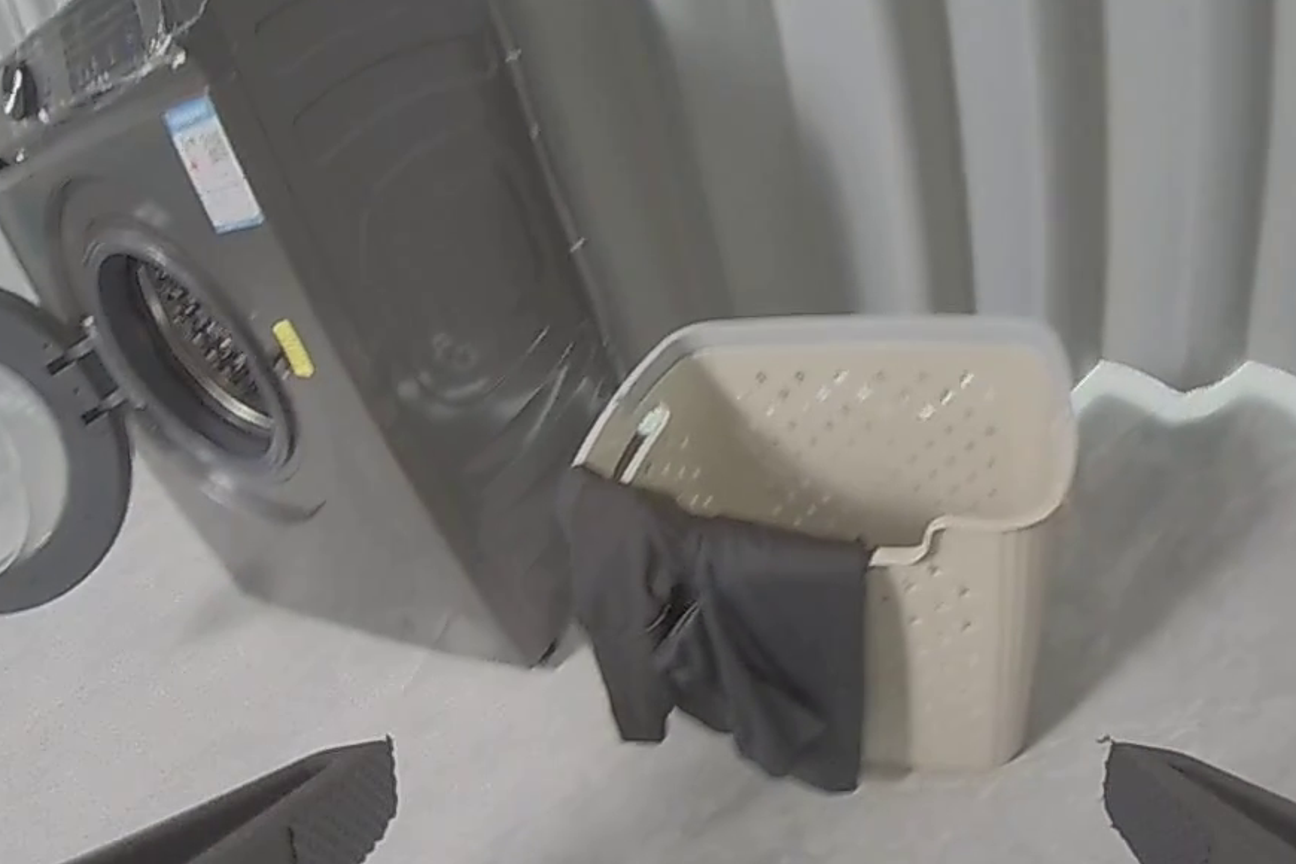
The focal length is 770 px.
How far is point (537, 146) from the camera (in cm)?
90.2
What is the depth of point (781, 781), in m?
0.701
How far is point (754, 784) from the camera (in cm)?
70.5
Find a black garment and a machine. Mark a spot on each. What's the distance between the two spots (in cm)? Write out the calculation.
Black garment: at (726, 621), depth ≈ 53.5 cm
Machine: at (270, 192), depth ≈ 55.7 cm
Offset across the image ≈ 48.6 cm
Depth offset = 55.7 - 53.5 = 2.2 cm
Straight-line distance = √(offset across the image² + depth offset²) = √(48.6² + 2.2²) = 48.6 cm
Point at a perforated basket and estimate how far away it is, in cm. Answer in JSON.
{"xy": [925, 438], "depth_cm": 74.4}
